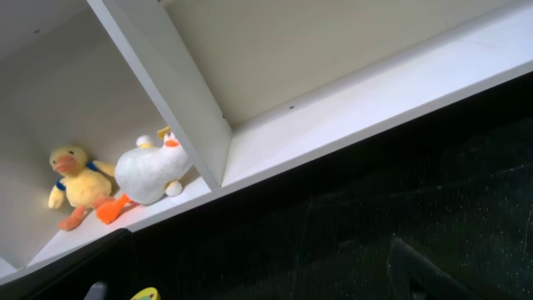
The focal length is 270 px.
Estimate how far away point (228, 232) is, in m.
0.404
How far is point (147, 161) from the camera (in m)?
0.358
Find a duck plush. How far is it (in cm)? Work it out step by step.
Position in the image: (84, 186)
Endpoints: (80, 222), (82, 149)
Apparent size = √((82 − 80)² + (222 − 149)²) = 73 px
True size ≈ 12.6 cm
Depth = focal length × true size ÷ apparent size = 270 × 12.6 ÷ 73 = 46.6 cm
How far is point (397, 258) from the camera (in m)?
0.093
